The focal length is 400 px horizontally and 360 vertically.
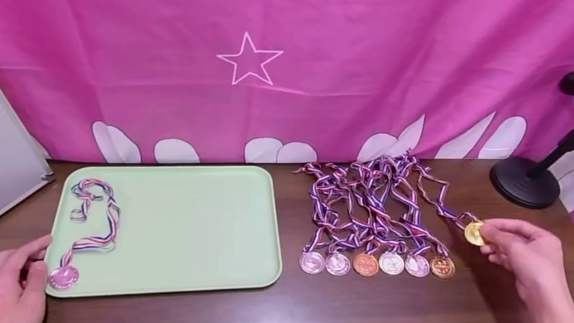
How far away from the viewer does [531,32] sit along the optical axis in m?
0.54

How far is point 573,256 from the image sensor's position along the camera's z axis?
629 mm

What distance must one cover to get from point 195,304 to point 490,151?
586 millimetres

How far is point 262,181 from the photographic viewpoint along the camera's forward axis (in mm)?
633

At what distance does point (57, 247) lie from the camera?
519mm

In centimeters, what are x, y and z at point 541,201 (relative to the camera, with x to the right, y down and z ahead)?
(43.0, 7.6, 68.6)

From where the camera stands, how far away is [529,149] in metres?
0.74

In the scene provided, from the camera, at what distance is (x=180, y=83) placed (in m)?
0.51

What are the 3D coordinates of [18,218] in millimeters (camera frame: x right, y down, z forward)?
(-386, 91, 567)

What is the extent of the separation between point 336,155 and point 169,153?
0.887ft

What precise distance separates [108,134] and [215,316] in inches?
12.25

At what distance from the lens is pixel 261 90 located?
0.52 meters

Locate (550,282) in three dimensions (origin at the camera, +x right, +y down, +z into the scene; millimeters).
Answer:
(300, 153, 455)

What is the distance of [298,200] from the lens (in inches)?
24.72

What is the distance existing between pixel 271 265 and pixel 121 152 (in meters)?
0.29

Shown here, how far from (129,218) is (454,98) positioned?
20.52 inches

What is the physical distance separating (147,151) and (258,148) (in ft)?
0.56

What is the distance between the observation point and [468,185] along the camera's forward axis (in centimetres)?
73.0
